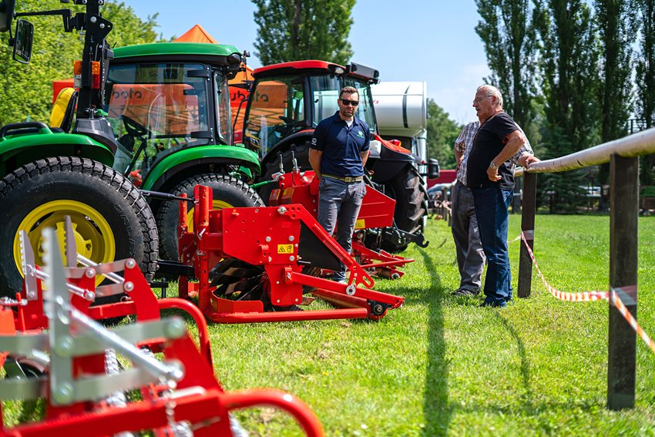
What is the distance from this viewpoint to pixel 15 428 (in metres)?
1.73

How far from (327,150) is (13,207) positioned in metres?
2.57

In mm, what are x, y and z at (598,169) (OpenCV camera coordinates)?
(14064, -2561, 35312)

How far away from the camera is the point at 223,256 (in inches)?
188

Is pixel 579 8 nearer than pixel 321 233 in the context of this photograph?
No

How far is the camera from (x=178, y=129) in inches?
268

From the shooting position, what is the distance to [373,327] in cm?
479

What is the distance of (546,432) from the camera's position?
286 cm

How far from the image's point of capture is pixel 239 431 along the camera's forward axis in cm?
227

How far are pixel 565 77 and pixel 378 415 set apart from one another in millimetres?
31543

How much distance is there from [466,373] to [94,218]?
8.44 feet

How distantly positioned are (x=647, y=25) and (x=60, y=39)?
82.1ft

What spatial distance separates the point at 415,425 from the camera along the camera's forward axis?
2.83 metres

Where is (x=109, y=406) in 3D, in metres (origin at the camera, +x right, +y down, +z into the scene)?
(-0.73, 0.63, 2.29)

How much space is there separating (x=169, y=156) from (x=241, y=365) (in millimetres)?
3355

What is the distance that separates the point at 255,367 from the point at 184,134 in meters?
3.67

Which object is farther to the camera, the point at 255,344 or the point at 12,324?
the point at 255,344

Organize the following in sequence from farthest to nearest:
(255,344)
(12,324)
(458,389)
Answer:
(255,344)
(458,389)
(12,324)

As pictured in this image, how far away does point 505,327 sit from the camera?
4844 millimetres

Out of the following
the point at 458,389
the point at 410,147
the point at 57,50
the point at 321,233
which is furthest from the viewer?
the point at 57,50

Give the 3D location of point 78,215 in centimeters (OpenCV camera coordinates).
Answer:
(-165, -2, 450)

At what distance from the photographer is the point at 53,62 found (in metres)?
19.4

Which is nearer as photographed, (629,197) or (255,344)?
(629,197)
